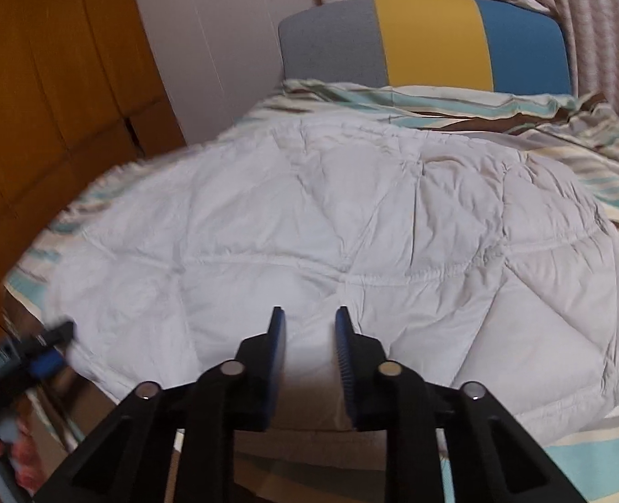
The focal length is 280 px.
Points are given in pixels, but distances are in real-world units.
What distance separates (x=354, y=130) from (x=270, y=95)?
2.562ft

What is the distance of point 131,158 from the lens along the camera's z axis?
127.5cm

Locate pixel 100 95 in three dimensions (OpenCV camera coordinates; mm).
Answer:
(-1080, -802, 994)

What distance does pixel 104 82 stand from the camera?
0.984 metres

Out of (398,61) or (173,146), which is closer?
(398,61)

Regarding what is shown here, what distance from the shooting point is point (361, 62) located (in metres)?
0.803

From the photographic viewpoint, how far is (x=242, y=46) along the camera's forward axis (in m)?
1.136

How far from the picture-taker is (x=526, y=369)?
101 mm

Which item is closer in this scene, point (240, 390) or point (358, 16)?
point (240, 390)

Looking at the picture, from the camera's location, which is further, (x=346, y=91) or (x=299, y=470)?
(x=346, y=91)

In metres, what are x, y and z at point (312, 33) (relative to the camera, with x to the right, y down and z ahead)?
(0.014, -0.787, 0.798)

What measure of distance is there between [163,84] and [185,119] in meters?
0.293

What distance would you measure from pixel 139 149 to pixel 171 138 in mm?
274

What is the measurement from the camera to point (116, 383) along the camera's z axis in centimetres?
12.8

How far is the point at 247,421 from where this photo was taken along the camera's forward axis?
0.206ft

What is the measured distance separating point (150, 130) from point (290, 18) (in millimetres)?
1041

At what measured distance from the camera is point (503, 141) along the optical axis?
328mm
